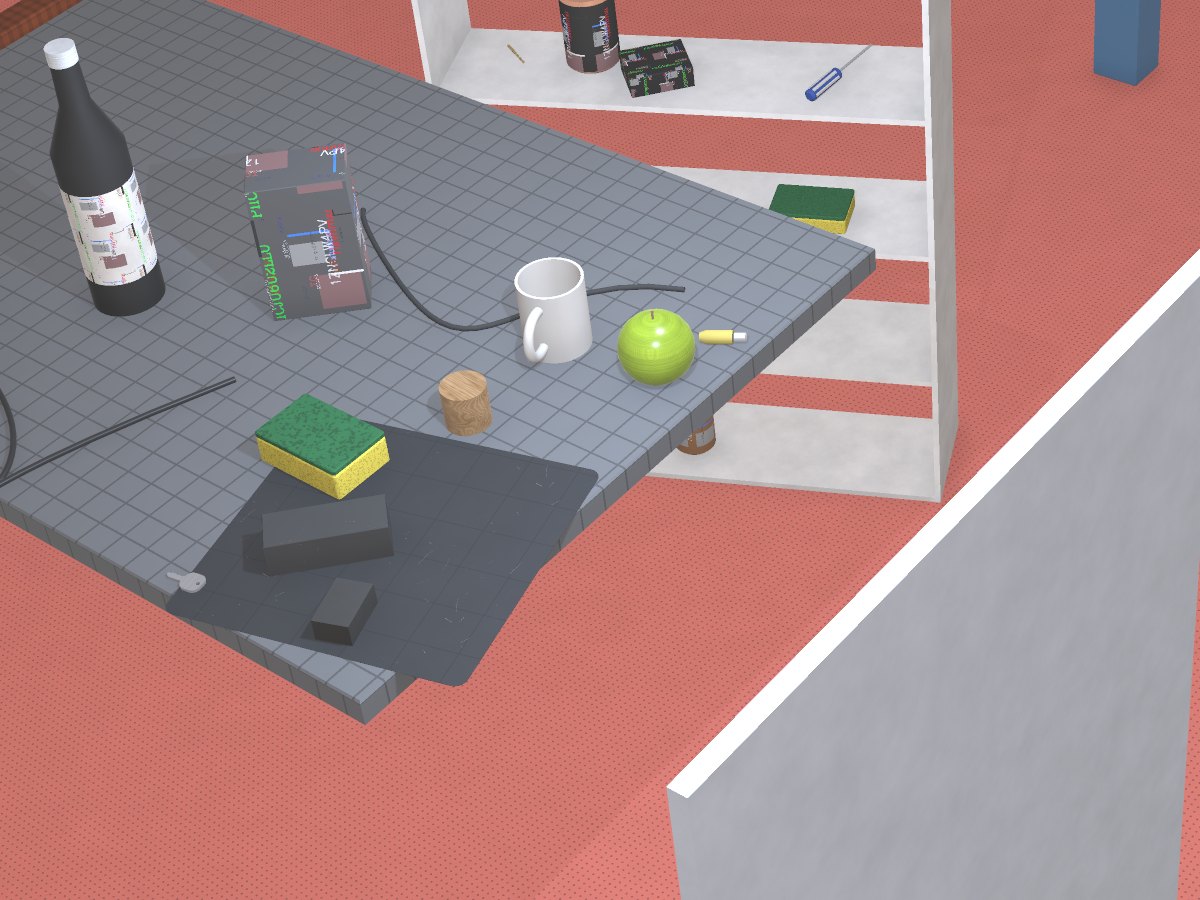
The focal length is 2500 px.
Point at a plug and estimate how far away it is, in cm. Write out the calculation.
Pixel: (722, 337)
Opposite edges: (699, 337), (747, 337)
Size in the image = 747 - 699 = 48 px
Actual size ≈ 4.7 cm
Distance from the camera = focal length × actual size / size in the image = 2500 × 4.7 / 48 = 244.8 cm
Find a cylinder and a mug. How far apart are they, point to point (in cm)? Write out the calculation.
Cylinder: at (465, 403), depth ≈ 235.1 cm
Mug: at (553, 310), depth ≈ 240.6 cm
Difference across the image ≈ 12.2 cm
Depth difference = 240.6 - 235.1 = 5.5 cm
Straight-line distance = √(difference across the image² + depth difference²) = √(12.2² + 5.5²) = 13.4 cm
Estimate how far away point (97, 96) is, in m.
2.924
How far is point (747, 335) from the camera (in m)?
2.436
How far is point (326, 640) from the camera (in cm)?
218.2
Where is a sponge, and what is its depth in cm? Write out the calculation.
Pixel: (322, 446)
Opposite edges: (271, 419), (373, 471)
Size in the image = √((373 - 271)² + (471 - 419)²) = 114 px
Actual size ≈ 11.4 cm
Distance from the camera = focal length × actual size / size in the image = 2500 × 11.4 / 114 = 250.0 cm
